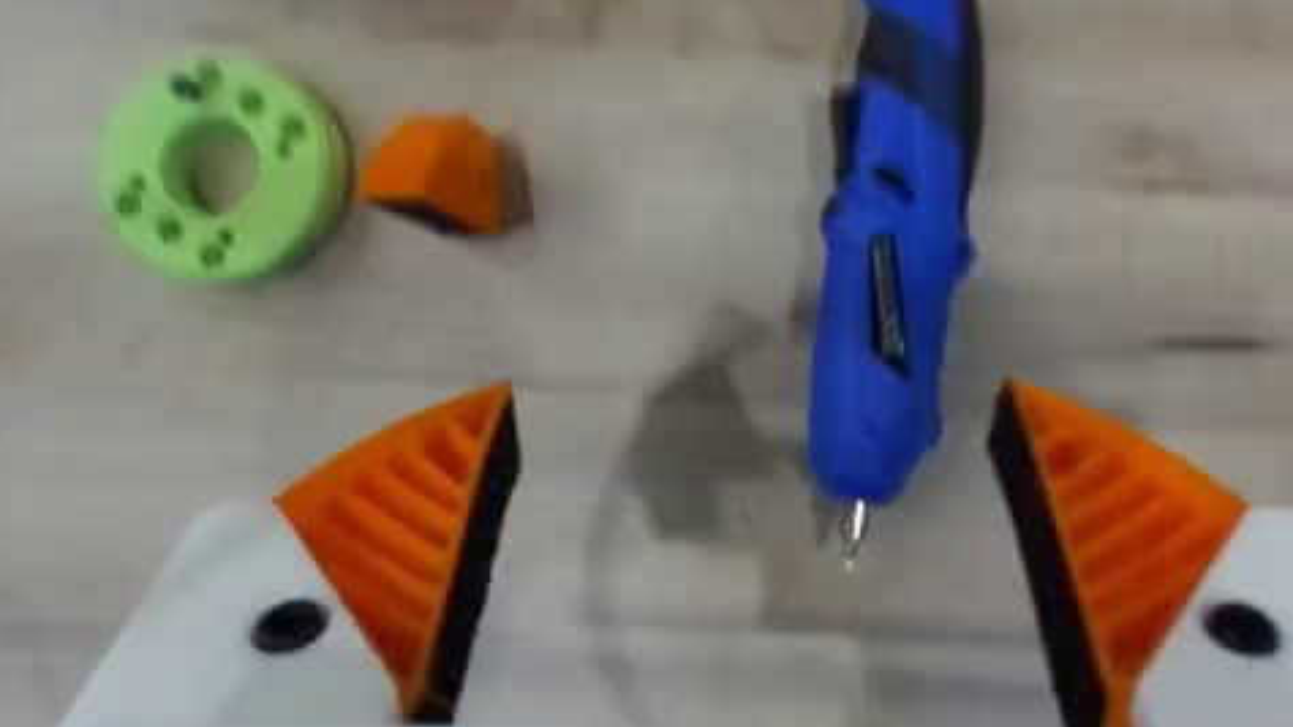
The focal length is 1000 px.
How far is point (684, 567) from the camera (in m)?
0.383
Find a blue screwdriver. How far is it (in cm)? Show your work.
Position in the image: (907, 115)
Edge pixels: (825, 253), (966, 264)
Apparent size = sqrt((966 - 825)**2 + (264 - 253)**2) = 141 px
True size ~ 5.0 cm
Distance from the camera = focal length * true size / apparent size = 1000 * 5.0 / 141 = 35.5 cm
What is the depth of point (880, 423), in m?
0.338
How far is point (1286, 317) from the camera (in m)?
0.378
